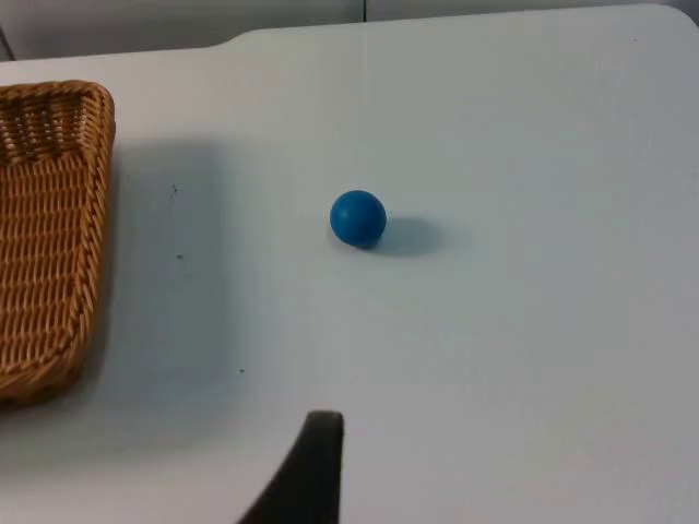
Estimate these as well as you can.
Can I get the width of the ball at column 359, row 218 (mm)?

43 millimetres

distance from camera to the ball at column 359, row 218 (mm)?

496 millimetres

